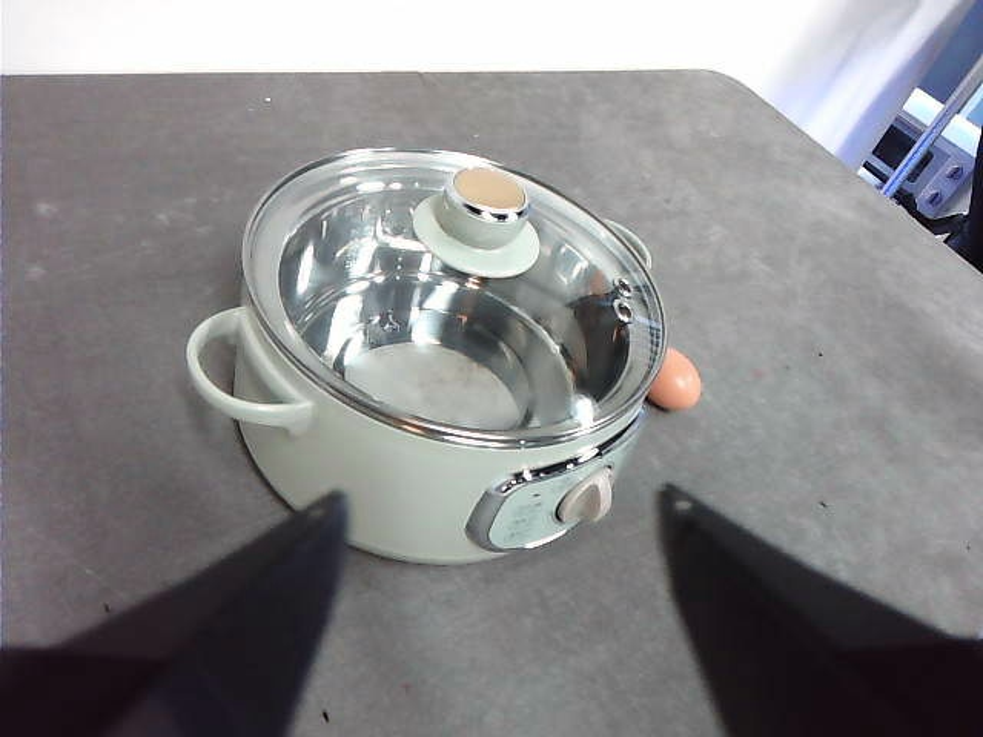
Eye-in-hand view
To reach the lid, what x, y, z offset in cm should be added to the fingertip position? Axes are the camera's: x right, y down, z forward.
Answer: (-4.4, -8.3, 34.5)
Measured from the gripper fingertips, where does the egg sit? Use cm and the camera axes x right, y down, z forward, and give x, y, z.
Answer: (13.6, -1.5, 40.8)
